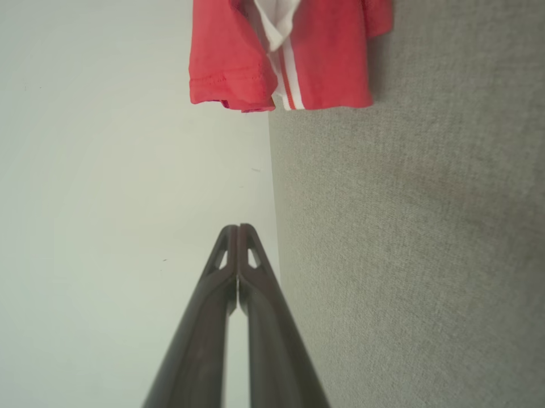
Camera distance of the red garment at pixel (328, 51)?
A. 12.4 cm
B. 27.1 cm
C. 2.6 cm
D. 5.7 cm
A. 12.4 cm
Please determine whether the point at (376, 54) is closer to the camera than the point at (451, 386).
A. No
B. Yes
A. No
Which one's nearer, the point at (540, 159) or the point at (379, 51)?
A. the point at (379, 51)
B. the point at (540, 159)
B. the point at (540, 159)
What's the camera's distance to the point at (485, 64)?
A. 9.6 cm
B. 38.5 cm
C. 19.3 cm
A. 9.6 cm
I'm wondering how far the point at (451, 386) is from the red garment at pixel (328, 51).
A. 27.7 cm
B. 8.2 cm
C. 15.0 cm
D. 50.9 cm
C. 15.0 cm
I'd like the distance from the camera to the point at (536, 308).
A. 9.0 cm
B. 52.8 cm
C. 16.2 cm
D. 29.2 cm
A. 9.0 cm
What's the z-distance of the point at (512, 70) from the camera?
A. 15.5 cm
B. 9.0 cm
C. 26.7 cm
B. 9.0 cm
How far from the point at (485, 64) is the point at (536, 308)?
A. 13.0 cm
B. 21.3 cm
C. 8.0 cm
C. 8.0 cm
